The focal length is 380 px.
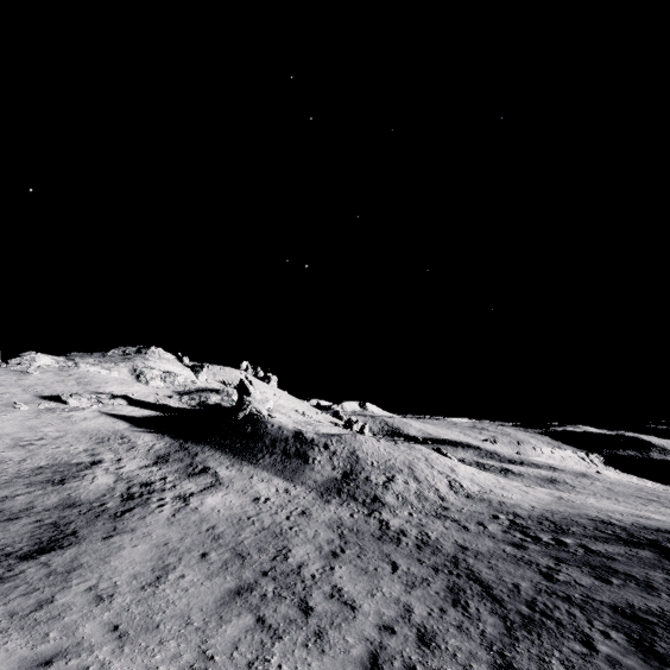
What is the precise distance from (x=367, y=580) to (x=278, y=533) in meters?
4.51

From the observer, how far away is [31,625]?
7491 millimetres

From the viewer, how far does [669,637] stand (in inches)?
319

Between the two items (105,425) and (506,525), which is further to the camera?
(105,425)

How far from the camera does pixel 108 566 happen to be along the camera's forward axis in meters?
10.4

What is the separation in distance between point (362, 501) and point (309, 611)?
10.8 meters

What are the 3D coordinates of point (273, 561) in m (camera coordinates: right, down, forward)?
(-1.90, 7.12, 11.69)

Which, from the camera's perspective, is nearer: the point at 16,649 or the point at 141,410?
the point at 16,649

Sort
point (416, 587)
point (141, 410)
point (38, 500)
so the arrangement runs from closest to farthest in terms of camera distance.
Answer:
point (416, 587), point (38, 500), point (141, 410)

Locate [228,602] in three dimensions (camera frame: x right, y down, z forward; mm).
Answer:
(-2573, 6545, 9077)

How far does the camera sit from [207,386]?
5082 centimetres

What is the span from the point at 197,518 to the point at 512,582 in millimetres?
11454

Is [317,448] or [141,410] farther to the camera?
[141,410]

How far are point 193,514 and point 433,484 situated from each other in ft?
48.7

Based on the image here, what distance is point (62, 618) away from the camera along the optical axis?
7.79 meters

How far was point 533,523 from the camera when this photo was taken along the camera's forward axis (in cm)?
1744

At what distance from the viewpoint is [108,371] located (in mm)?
45479

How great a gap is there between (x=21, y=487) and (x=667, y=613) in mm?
23080

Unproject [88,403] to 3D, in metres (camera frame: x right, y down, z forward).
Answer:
(-21.14, 6.06, 32.69)

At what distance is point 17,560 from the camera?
1039 centimetres

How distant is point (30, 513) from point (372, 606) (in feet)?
43.4

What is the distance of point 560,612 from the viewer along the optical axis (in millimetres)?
9244

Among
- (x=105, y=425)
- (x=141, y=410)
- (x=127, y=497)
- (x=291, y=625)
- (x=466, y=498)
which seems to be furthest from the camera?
(x=141, y=410)
